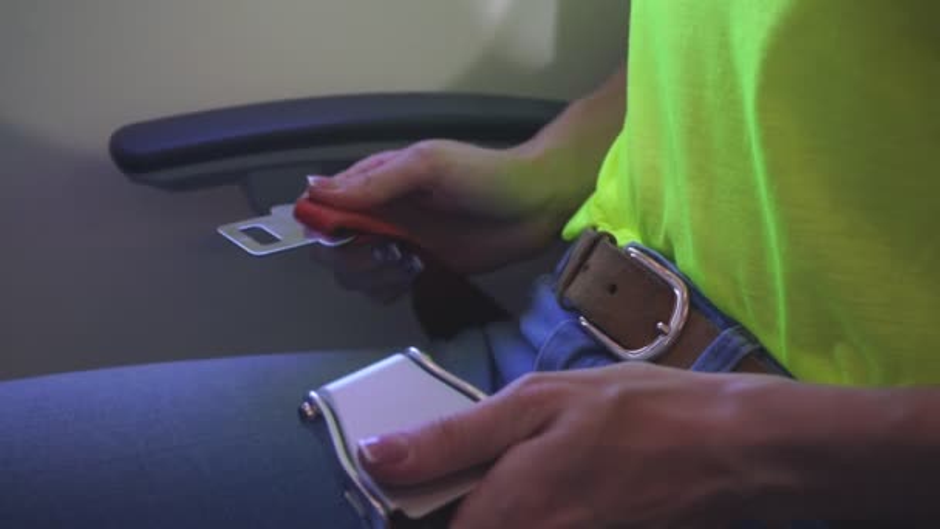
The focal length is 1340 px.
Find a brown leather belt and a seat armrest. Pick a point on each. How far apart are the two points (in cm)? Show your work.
Brown leather belt: at (636, 305), depth ≈ 69.9 cm
Seat armrest: at (311, 133), depth ≈ 83.2 cm
Difference in the image plane ≈ 21.1 cm
Depth difference = 83.2 − 69.9 = 13.3 cm
Total distance = √(difference in the image plane² + depth difference²) = √(21.1² + 13.3²) = 24.9 cm
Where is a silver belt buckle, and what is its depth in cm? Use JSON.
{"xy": [660, 327], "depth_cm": 68.7}
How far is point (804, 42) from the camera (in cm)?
62.6
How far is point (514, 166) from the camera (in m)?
0.848
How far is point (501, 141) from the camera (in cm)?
88.7
